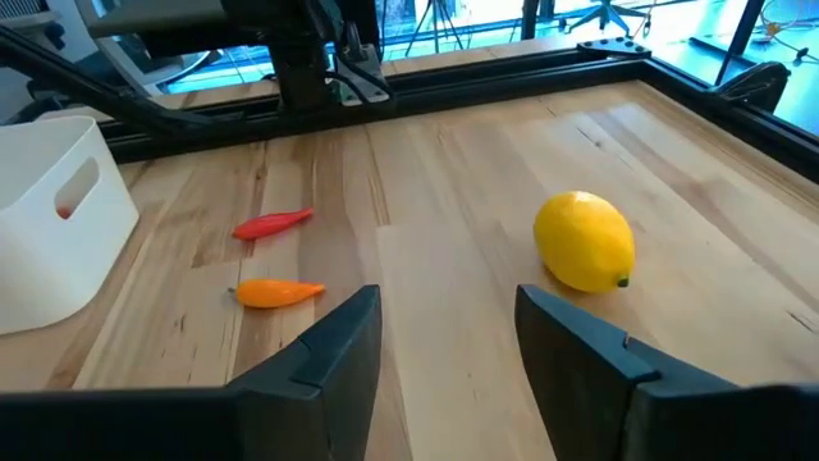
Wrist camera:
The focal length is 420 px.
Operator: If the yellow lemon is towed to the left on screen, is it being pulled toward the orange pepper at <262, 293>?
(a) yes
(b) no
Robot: (a) yes
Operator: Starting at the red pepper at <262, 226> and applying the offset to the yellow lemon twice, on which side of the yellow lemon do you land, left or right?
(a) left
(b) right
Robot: (b) right
